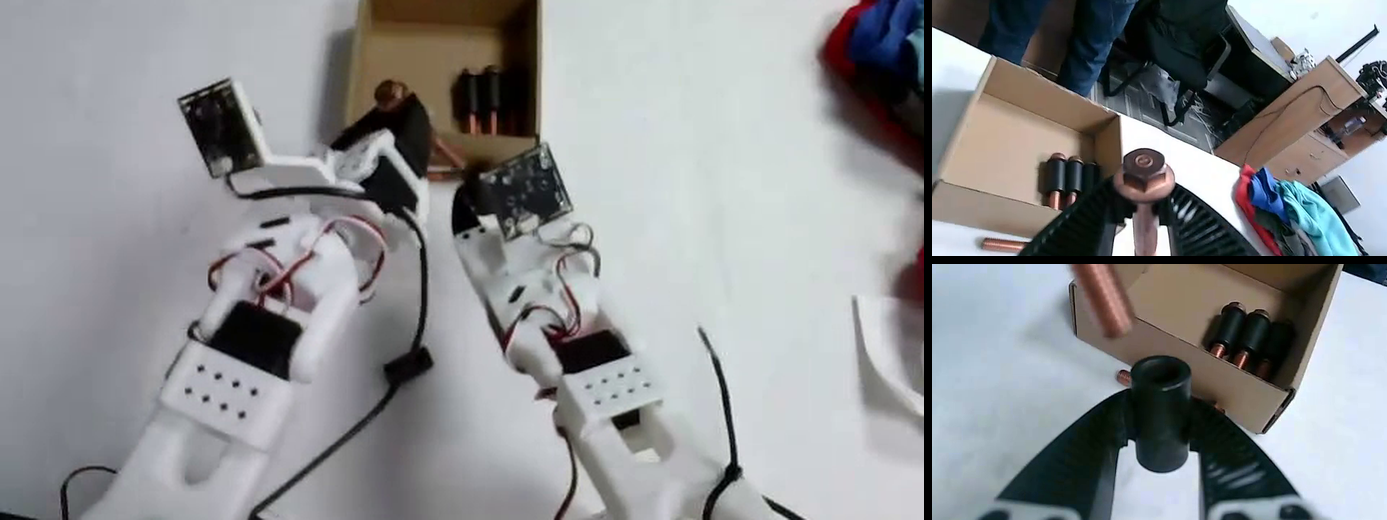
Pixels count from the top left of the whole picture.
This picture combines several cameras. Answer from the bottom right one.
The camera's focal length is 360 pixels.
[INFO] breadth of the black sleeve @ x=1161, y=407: 2 centimetres
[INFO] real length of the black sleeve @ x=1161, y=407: 4 centimetres
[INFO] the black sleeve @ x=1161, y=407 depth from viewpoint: 11 centimetres
